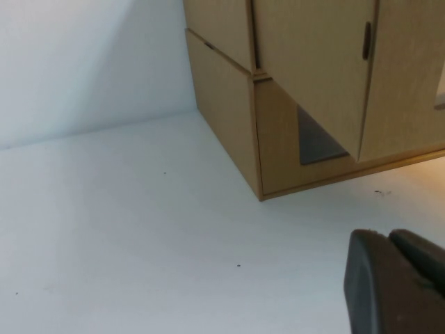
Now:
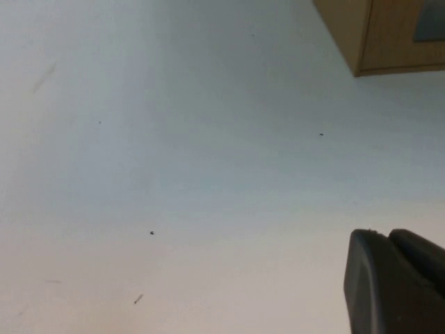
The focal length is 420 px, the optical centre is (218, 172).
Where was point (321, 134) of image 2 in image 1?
[238, 266]
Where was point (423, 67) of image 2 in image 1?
[316, 184]
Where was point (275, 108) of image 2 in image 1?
[192, 246]
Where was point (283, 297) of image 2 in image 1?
out of view
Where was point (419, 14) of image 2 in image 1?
[300, 143]
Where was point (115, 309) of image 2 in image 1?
out of view
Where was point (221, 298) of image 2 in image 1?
out of view
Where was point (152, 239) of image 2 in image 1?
out of view
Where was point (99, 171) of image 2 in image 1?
out of view
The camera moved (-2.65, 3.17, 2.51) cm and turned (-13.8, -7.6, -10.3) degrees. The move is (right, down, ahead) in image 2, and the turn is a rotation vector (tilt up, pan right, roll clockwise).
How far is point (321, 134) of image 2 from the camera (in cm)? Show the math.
Same point in image 1: (238, 266)
Lens distortion: small
With the camera's turn undone = (238, 266) rotated by (13.8, 7.6, 10.3) degrees = (285, 171)
Disparity in y = 171 - 134 = 37 px
Pixels from centre = 171 - 172 = -1 px
Depth = (focal length * move down - pixels from centre * move ahead) / disparity = (420 * 3.17 - (-1) * 2.51) / 37 = (1331.4 - (-2.51)) / 37 = 1333.91 / 37 = 36.1 cm
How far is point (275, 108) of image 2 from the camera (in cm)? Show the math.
Same point in image 1: (192, 246)
Lens distortion: small
With the camera's turn undone = (192, 246) rotated by (13.8, 7.6, 10.3) degrees = (244, 144)
Disparity in y = 144 - 108 = 36 px
Pixels from centre = 144 - 172 = -28 px
Depth = (focal length * move down - pixels from centre * move ahead) / disparity = (420 * 3.17 - (-28) * 2.51) / 36 = (1331.4 - (-70.28)) / 36 = 1401.68 / 36 = 38.9 cm
